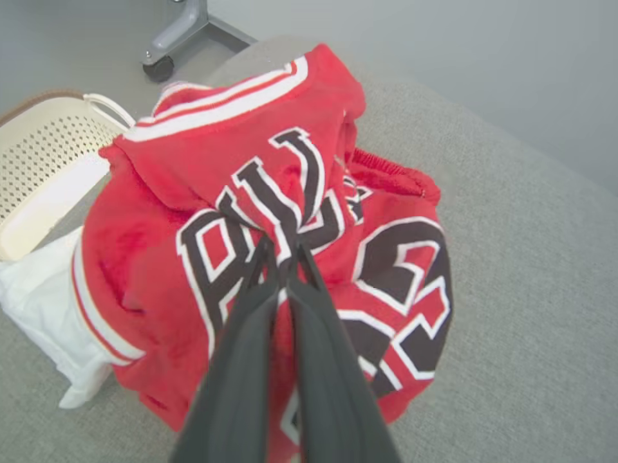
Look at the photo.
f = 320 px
Tell me the distance between the surface at (467,432) and the surface at (316,19). -> The distance is about 0.683 meters.
Can you measure the surface at (189,202) to the surface at (485,182)? -> Around 0.264 meters, point to point.
Which of the two, the surface at (316,19) or the surface at (485,182), is further from the camera? -> It's the surface at (316,19).
Can you tell how much farther the camera is from the surface at (467,432) than from the surface at (189,202)? -> by 0.066 meters
Find the depth of the surface at (560,63). -> Roughly 0.467 meters from the viewpoint.
Camera distance of the surface at (129,429)? -> I'd say 0.174 meters.
need distance the surface at (560,63) to the surface at (129,429) -> Approximately 0.671 meters.
